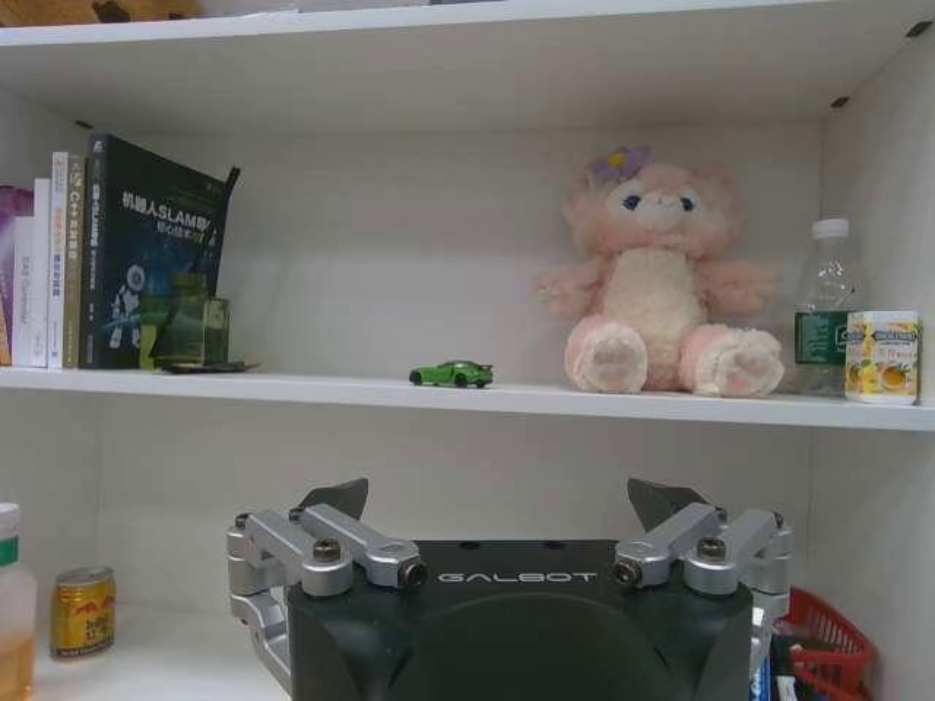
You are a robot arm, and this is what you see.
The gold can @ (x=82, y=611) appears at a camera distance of 669 mm.
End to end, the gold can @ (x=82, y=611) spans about 96 mm.
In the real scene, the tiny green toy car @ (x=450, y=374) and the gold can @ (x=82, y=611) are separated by 539 mm, point to point.
